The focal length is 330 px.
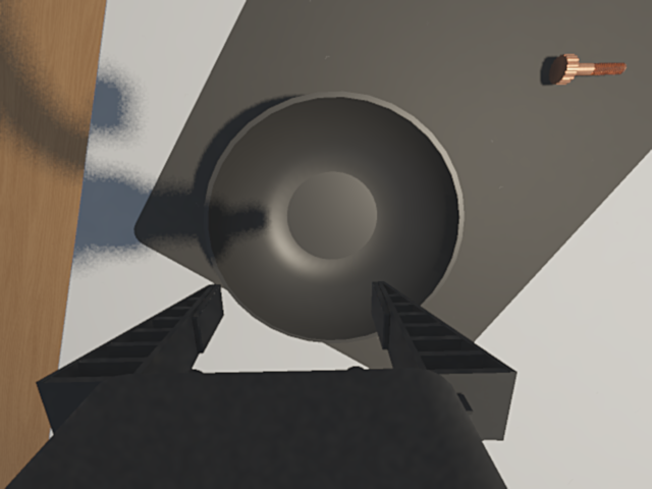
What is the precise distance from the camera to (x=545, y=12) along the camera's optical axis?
22.9cm

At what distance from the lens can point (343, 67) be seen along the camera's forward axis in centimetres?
23.7

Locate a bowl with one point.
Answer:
[331,214]

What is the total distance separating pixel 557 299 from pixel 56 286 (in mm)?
1539

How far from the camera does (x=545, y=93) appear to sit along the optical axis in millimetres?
245

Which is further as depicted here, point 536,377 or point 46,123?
point 46,123

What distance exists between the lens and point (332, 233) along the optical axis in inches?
10.71

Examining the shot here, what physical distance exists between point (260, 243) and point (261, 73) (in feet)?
0.414

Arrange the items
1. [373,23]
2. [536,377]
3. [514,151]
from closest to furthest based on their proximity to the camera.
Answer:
[373,23]
[514,151]
[536,377]

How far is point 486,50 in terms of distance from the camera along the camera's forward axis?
0.235m

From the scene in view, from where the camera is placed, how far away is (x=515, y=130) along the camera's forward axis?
9.97 inches

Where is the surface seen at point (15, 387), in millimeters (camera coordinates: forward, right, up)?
(1365, -1297, -599)

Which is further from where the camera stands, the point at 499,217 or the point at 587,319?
the point at 587,319

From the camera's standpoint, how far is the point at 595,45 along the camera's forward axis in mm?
236

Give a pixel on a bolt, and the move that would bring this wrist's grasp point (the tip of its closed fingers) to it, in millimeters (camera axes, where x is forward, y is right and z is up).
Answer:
(572,67), offset (87, 180, 143)

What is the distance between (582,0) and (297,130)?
21.7cm

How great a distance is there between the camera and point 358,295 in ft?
0.897

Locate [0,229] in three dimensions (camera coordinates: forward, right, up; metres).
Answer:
(1.152, -1.149, 0.052)

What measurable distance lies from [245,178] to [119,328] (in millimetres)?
193
